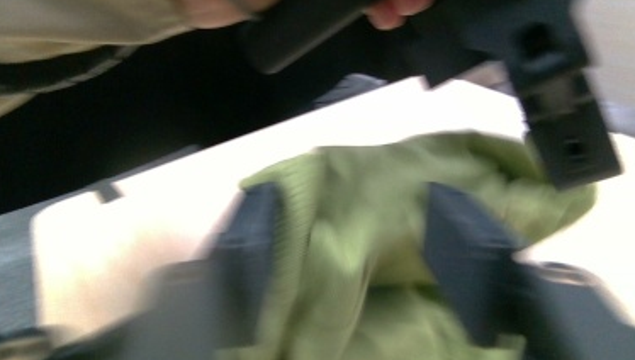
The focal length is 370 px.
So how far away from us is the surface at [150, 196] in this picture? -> 38.9 centimetres
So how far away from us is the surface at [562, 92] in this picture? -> 10.4 centimetres
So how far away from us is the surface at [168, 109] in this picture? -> 132.3 centimetres
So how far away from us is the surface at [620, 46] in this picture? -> 122.8 centimetres
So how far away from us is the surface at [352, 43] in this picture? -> 172.5 centimetres
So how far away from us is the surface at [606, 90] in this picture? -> 131.6 centimetres
